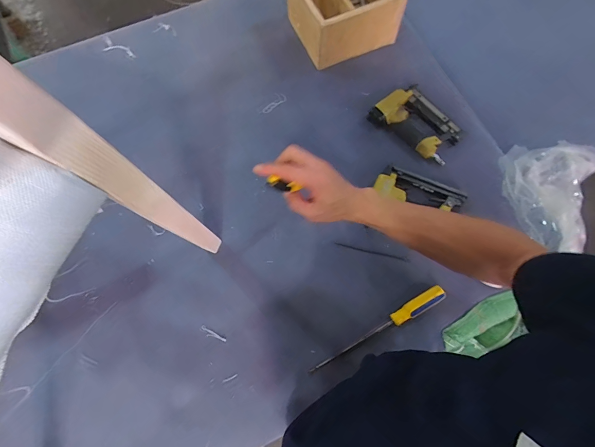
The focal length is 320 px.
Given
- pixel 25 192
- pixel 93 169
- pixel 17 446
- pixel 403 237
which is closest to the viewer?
pixel 25 192

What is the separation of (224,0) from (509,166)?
2.669 ft

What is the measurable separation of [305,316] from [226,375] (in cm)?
18.6

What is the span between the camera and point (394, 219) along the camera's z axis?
44.7 cm

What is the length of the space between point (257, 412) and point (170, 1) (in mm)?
2033

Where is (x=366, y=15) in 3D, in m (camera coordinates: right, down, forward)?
(0.150, -0.449, 0.696)

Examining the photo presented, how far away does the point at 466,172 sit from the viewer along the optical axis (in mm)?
701

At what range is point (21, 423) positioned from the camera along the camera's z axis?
1.862 feet

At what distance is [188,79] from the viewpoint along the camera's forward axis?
0.80 meters

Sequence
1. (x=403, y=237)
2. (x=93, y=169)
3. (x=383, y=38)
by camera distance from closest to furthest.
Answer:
(x=93, y=169) → (x=403, y=237) → (x=383, y=38)

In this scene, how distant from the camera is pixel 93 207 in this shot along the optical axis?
311 mm

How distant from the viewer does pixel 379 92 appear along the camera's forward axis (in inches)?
31.06

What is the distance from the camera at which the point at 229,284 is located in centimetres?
66.2

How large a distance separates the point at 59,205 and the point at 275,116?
1.913 feet

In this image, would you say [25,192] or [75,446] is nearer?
[25,192]

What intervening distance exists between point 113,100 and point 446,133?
77.3 centimetres

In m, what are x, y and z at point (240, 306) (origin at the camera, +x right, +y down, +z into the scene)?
(-0.114, 0.167, 0.648)

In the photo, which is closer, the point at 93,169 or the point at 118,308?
the point at 93,169

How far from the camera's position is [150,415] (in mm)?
596

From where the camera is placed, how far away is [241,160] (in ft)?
2.43

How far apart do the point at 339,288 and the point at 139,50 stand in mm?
778

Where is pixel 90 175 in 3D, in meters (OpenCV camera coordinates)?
(-0.190, -0.044, 0.297)

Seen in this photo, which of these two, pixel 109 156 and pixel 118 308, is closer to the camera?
pixel 109 156
